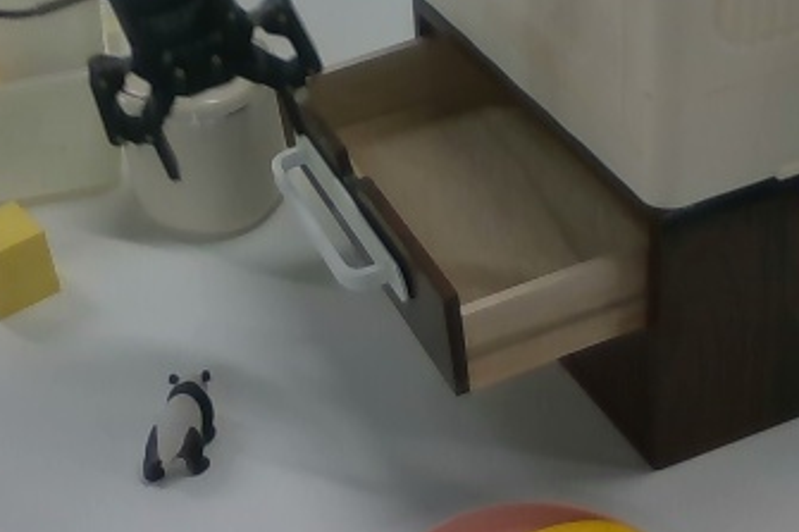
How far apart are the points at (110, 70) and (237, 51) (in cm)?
8.3
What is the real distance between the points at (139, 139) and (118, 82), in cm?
4.7
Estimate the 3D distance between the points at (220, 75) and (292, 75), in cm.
4.9
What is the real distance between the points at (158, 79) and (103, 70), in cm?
3.6
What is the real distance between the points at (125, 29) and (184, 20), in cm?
4.3
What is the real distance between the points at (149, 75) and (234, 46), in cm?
5.9
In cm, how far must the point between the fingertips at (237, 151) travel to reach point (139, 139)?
7.1
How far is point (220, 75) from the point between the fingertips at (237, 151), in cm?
7.3
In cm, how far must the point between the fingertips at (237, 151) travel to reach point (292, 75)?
7.4
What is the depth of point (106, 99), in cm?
94.3
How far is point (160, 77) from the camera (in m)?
0.941
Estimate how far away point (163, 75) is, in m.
0.940
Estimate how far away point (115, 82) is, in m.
0.946
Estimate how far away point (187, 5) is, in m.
0.884
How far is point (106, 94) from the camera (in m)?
0.941
